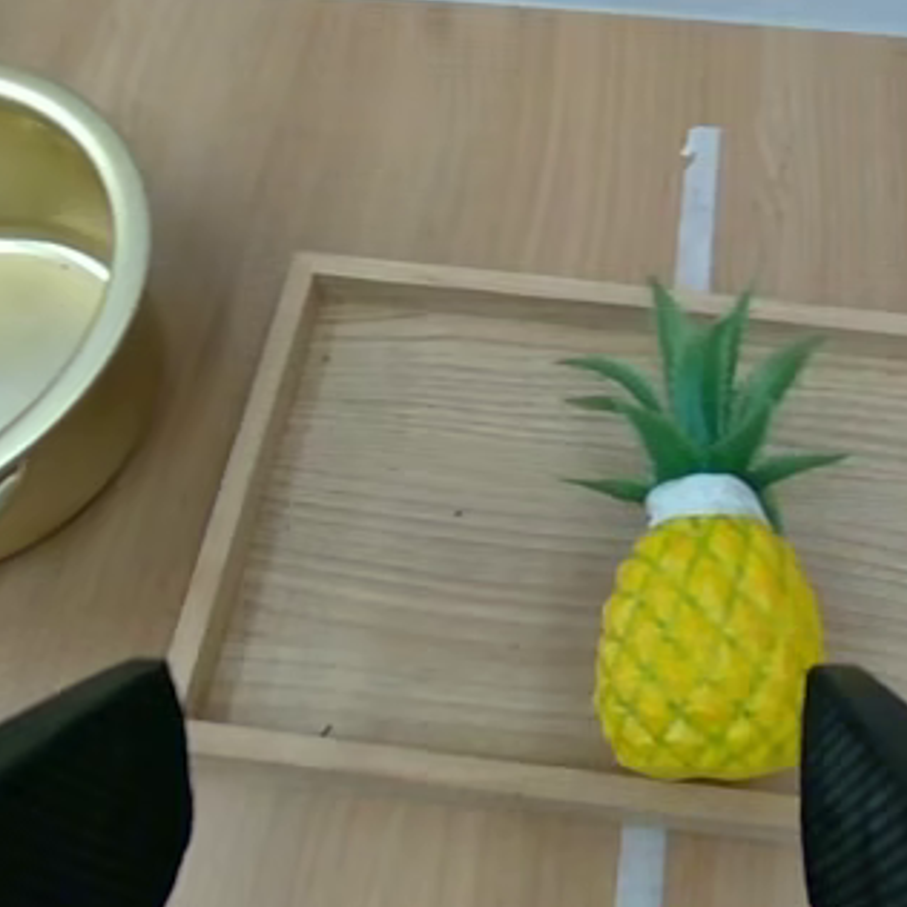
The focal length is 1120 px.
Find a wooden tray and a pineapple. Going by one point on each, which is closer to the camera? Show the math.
Wooden tray: pixel (403, 572), depth: about 32.6 cm
Pineapple: pixel (710, 627), depth: about 25.9 cm
Depths: 25.9 < 32.6
Answer: pineapple
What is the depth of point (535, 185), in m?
0.41
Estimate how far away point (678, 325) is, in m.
0.30
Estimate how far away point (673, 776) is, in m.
0.26
